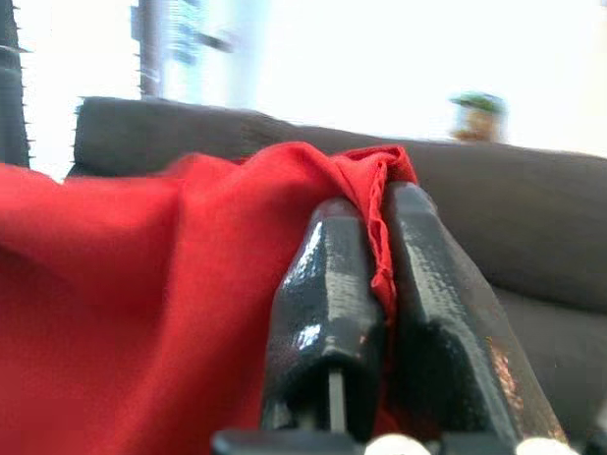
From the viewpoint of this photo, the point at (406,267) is 6.0 cm away.
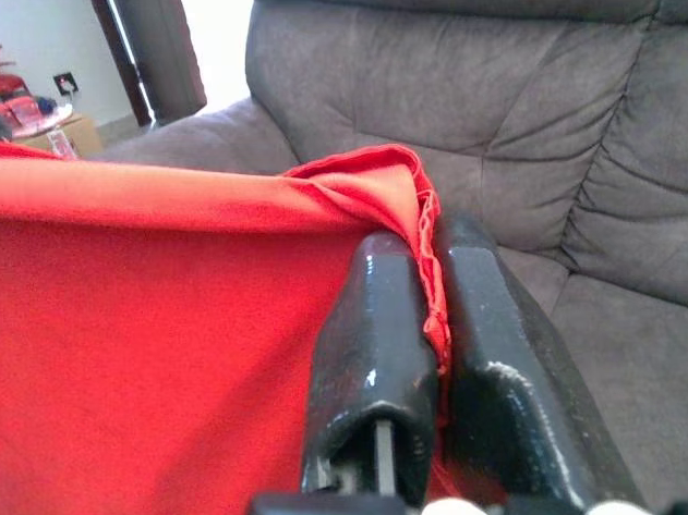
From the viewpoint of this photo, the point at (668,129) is 53.8 cm away.
